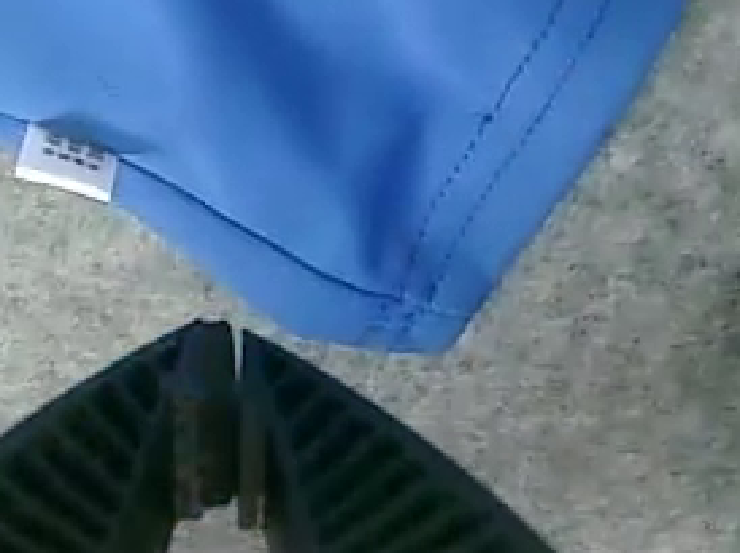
the surface at x=638, y=325 camera range - 21.7 centimeters
distance camera to the surface at x=222, y=63 - 19.0 centimeters
distance camera to the surface at x=133, y=192 - 20.4 centimeters
distance camera to the surface at x=654, y=198 - 20.3 centimeters
distance from camera to the surface at x=725, y=516 - 24.2 centimeters
further back: the surface at x=139, y=465 or the surface at x=276, y=330 - the surface at x=276, y=330
the surface at x=276, y=330 to the surface at x=133, y=192 dist - 3.7 centimeters
